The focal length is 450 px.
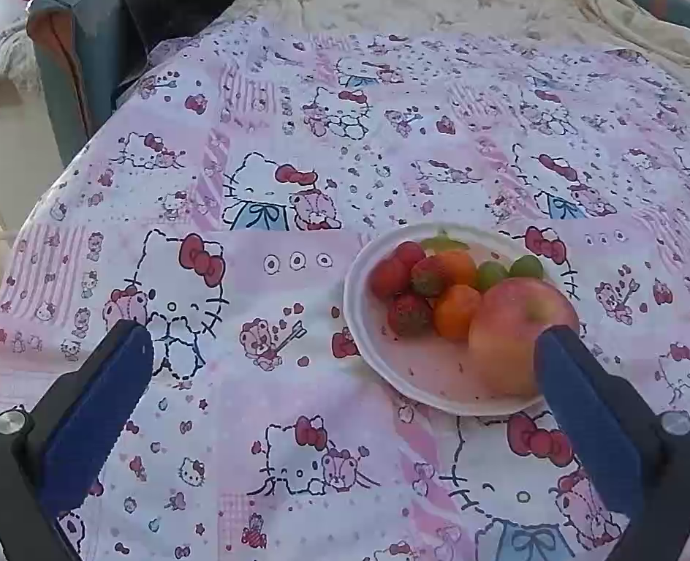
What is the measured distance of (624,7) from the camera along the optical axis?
95.1 cm

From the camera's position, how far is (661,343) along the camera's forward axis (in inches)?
13.26

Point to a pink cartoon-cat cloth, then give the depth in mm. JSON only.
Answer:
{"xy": [311, 459], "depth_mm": 269}

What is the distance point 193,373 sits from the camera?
1.001 feet

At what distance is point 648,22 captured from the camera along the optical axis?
855mm

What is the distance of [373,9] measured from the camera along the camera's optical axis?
96.5 cm

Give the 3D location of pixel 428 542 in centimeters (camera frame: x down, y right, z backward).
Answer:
(15.8, 4.8, -23.3)

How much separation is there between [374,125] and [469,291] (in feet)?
0.951

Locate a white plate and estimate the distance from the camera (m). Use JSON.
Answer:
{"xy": [365, 313], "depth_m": 0.358}

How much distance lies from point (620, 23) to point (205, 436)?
53.38 inches

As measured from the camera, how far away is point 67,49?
0.394 metres

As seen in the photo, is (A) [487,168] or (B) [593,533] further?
(A) [487,168]

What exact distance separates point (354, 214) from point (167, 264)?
179mm

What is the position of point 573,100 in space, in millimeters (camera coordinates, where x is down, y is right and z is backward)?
(-287, 389, -644)

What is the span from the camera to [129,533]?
0.702 ft

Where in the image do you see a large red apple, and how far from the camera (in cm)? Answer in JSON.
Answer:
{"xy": [508, 328], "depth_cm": 28.0}

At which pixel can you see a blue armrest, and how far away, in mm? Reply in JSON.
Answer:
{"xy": [77, 50], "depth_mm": 402}

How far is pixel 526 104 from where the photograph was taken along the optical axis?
2.007 ft

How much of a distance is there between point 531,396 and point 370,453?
0.397 ft

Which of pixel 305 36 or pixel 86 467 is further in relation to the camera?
pixel 305 36

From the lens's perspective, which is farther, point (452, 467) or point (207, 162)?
point (207, 162)
